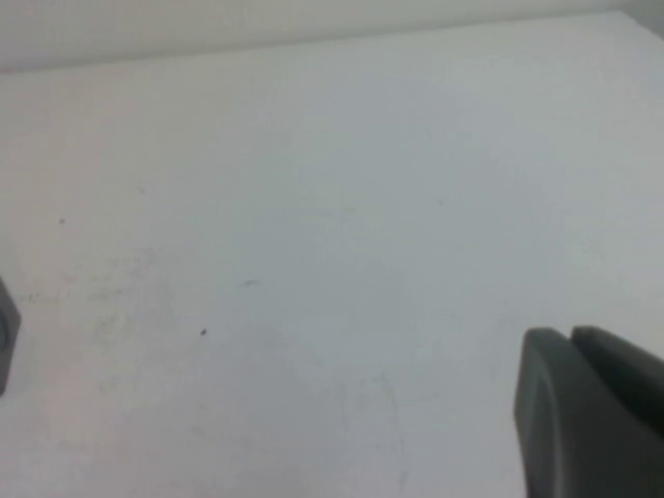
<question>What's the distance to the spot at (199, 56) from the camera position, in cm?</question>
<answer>71.2 centimeters.</answer>
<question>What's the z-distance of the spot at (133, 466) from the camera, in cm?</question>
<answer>27.9 centimeters.</answer>
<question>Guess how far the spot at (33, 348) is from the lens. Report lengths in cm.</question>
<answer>34.9 centimeters.</answer>
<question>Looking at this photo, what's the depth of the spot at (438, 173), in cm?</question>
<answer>45.4 centimeters.</answer>
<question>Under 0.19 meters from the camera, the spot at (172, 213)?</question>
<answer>Nope.</answer>
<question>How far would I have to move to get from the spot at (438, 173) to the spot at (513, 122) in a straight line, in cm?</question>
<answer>9.8 centimeters.</answer>
